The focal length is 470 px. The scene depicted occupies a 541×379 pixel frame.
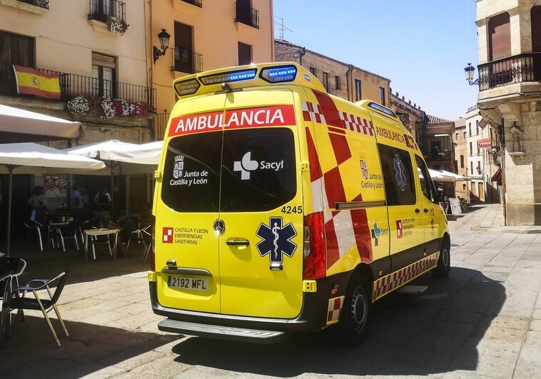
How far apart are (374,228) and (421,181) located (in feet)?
7.30

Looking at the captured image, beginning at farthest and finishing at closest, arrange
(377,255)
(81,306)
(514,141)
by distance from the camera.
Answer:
1. (514,141)
2. (81,306)
3. (377,255)

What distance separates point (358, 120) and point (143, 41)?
1545 cm

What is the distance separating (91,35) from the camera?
1672cm

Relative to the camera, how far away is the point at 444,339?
189 inches

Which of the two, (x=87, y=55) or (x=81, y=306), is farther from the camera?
(x=87, y=55)

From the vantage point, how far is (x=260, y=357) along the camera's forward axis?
4.43m

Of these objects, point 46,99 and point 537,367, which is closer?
point 537,367

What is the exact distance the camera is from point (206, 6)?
21094 millimetres

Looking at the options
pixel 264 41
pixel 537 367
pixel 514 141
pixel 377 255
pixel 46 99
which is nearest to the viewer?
pixel 537 367

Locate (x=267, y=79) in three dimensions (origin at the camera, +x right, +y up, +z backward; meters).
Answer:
(-0.03, 1.02, -4.36)

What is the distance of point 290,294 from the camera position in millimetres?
3979

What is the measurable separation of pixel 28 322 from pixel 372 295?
4166mm

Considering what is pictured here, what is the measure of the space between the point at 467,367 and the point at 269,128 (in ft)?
8.84

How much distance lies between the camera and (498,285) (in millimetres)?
7328

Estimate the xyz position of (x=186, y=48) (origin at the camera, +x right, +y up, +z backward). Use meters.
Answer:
(-3.61, 6.08, -20.20)

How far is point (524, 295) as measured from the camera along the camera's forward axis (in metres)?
6.65

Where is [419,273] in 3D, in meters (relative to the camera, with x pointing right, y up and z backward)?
(2.10, -1.19, -6.63)

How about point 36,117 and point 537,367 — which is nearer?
point 537,367

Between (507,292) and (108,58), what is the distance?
15.5m

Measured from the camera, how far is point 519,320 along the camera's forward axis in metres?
5.43

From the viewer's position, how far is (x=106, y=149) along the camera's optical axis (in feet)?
34.8

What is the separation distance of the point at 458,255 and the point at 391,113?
18.1 feet
